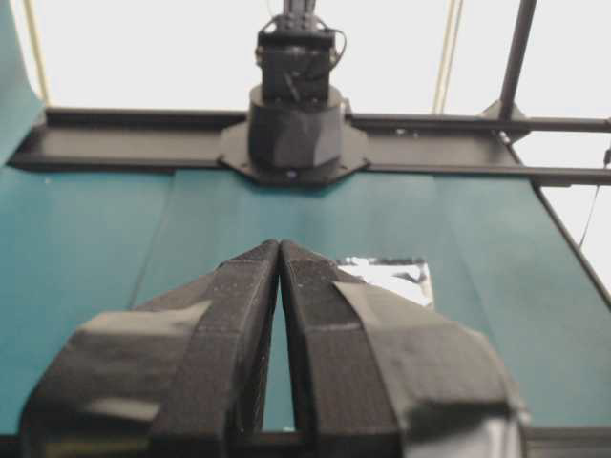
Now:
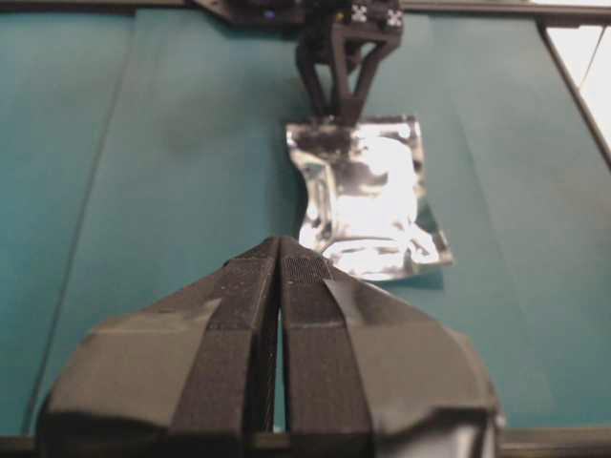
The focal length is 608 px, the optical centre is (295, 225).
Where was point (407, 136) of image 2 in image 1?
[417, 277]
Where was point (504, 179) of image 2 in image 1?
[509, 315]
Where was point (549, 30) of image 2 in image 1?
[542, 188]
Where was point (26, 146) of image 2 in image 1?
[71, 280]
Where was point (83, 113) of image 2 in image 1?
[124, 252]
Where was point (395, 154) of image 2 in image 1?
[407, 289]
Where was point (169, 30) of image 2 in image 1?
[203, 185]
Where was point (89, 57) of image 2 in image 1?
[132, 207]
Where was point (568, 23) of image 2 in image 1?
[561, 182]
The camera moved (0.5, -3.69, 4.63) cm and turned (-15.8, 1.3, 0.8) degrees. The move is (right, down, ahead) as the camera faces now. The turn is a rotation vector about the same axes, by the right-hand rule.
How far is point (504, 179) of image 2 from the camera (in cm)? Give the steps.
Same point in image 1: (509, 315)
Lens distortion: small
With the camera's turn undone = (509, 315) rotated by (15.8, -1.3, -0.8) degrees = (493, 143)
Disparity in y = 143 - 179 = -36 px
Pixels from centre = 143 - 225 = -82 px
Depth = (focal length * move down - pixels from centre * move ahead) / disparity = (608 * (-3.69) - (-82) * 4.63) / (-36) = (-2243.52 - (-379.66)) / (-36) = -1863.86 / (-36) = 51.8 cm
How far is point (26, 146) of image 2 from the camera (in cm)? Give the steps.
Same point in image 1: (71, 280)
Lens distortion: small
With the camera's turn undone = (71, 280) rotated by (15.8, -1.3, -0.8) degrees = (52, 114)
Disparity in y = 114 - 146 = -32 px
Pixels from centre = 114 - 225 = -111 px
Depth = (focal length * move down - pixels from centre * move ahead) / disparity = (608 * (-3.69) - (-111) * 4.63) / (-32) = (-2243.52 - (-513.93)) / (-32) = -1729.59 / (-32) = 54.0 cm
